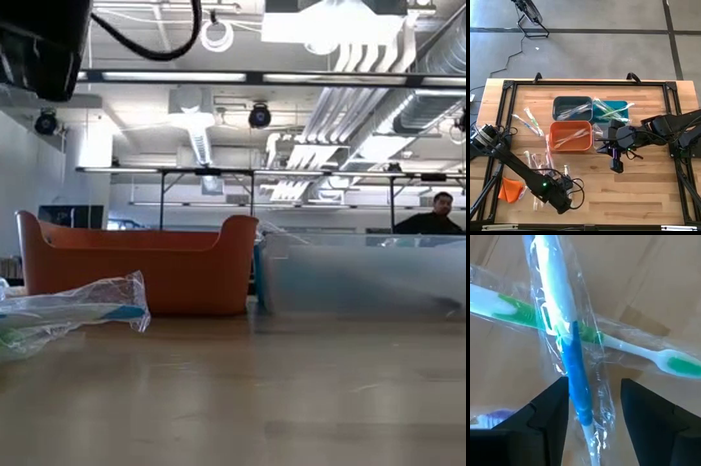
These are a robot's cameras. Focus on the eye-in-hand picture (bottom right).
Operator: alignment move for the blue-handled toothbrush seen at [572, 357]?
Robot: 1.1 centimetres left, 1.7 centimetres up
